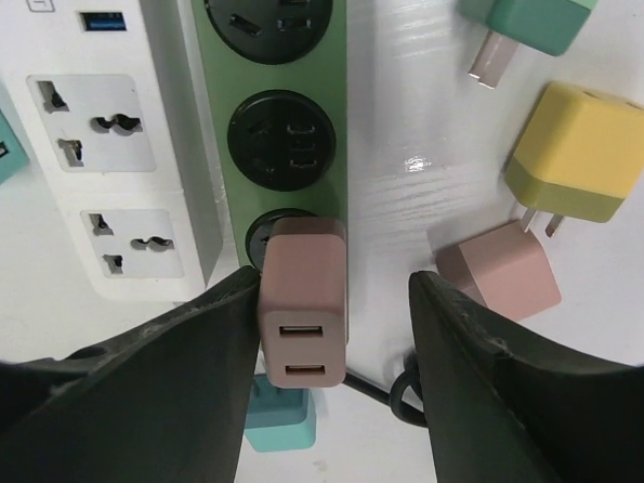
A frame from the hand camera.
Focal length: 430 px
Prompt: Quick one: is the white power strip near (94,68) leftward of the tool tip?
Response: Yes.

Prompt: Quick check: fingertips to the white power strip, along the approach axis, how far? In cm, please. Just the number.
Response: 3.7

